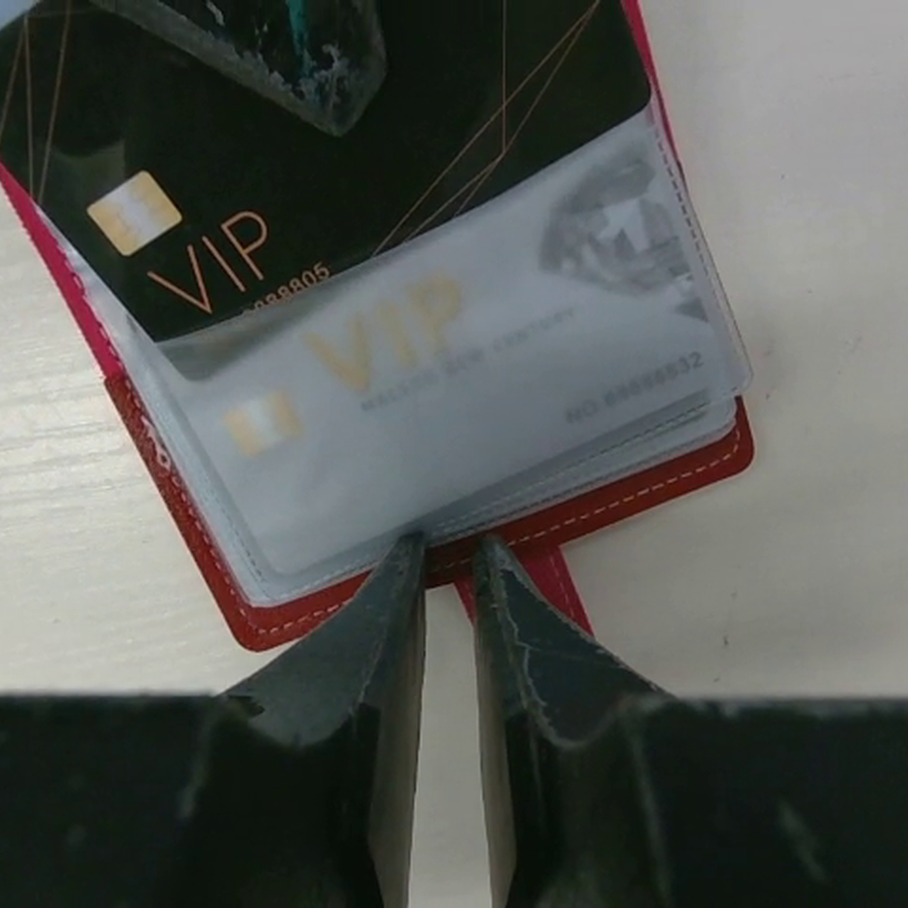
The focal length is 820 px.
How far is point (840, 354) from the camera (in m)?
0.151
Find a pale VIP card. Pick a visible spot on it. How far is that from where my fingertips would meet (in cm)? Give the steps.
Where the fingertips would meet: pixel (446, 549), depth: about 15.0 cm
Pale VIP card: pixel (523, 335), depth: about 13.2 cm
Ahead = object depth - fingertip depth = 13.2 - 15.0 = -1.8 cm
Right of the fingertips: about 1.2 cm
Down from the fingertips: about -3.6 cm
Straight-line distance = sqrt(ahead^2 + right^2 + down^2) = sqrt((-1.8)^2 + 1.2^2 + (-3.6)^2) = 4.2 cm
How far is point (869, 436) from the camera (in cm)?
15.6
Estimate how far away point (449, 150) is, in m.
0.120
